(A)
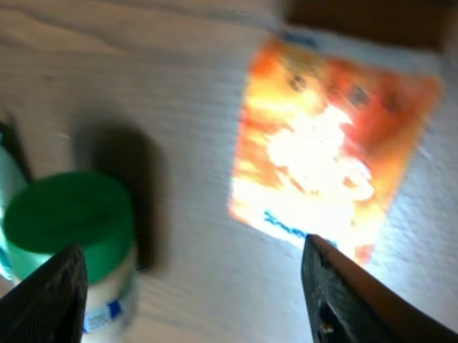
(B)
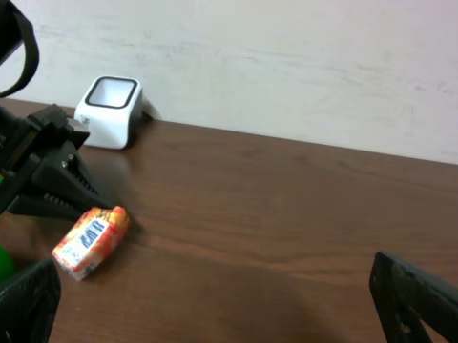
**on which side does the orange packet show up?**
left

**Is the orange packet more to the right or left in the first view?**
right

